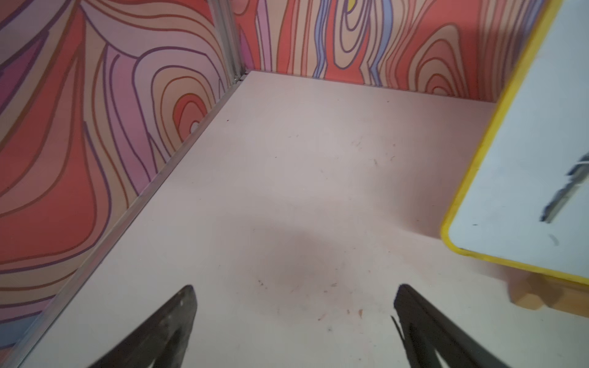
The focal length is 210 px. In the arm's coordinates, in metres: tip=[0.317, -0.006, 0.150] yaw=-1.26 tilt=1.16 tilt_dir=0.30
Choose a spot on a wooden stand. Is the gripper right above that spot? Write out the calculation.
Wooden stand: at (538, 290)
Spot straight below the gripper: (294, 332)
Offset right in the picture ~ 0.217 m
Offset up in the picture ~ 0.024 m
Picture right, in the arm's axes = (cos(yaw), sin(yaw)) = (cos(-1.26), sin(-1.26)) = (0.306, -0.952)
Picture up, in the arm's axes = (-sin(yaw), cos(yaw)) = (0.952, 0.306)
Move = offset right * picture right + offset up * picture up = 0.217 * (0.306, -0.952) + 0.024 * (0.952, 0.306) = (0.089, -0.199) m
Target = tip + move = (0.317, -0.006) + (0.089, -0.199) = (0.406, -0.205) m
Length of the move = sqrt(0.089**2 + (-0.199)**2) = 0.218 m
Lined up (within 0.02 m)? 0.218 >= 0.02, so no
